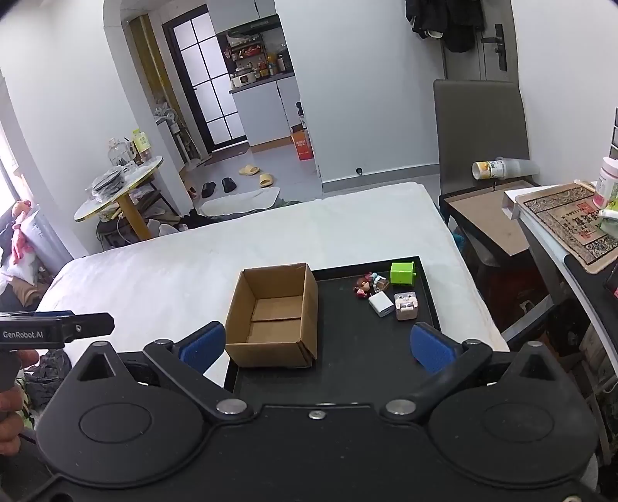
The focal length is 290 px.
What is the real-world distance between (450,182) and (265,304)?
0.751 metres

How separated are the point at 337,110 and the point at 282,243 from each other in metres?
1.183

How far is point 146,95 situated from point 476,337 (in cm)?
373.7

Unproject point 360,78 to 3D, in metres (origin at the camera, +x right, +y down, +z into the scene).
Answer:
(0.249, -1.067, 1.456)

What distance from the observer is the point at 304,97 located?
1.572m

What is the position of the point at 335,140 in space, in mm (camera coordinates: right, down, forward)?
(105, -753, 1748)

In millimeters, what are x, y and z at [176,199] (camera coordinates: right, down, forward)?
(-1100, -446, 1981)

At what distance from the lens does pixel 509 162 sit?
0.798 metres

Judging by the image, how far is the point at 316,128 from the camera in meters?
1.705

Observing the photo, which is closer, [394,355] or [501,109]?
[394,355]

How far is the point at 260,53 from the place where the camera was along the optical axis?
253.0cm

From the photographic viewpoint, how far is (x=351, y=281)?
2.148 feet

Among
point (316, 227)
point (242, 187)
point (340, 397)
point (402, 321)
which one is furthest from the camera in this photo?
point (242, 187)

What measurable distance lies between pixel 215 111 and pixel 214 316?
10.700 feet

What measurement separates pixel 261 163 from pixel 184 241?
1865 millimetres

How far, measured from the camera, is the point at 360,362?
49.7 cm

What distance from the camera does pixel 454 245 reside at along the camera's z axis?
659 mm

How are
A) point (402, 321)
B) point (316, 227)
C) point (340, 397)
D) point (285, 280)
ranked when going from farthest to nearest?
point (316, 227) > point (285, 280) > point (402, 321) > point (340, 397)

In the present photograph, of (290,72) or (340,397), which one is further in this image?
(290,72)

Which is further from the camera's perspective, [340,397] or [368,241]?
[368,241]

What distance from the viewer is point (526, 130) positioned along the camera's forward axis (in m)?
0.786

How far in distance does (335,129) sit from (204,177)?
1.694 meters

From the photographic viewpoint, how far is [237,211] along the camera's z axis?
6.544 feet
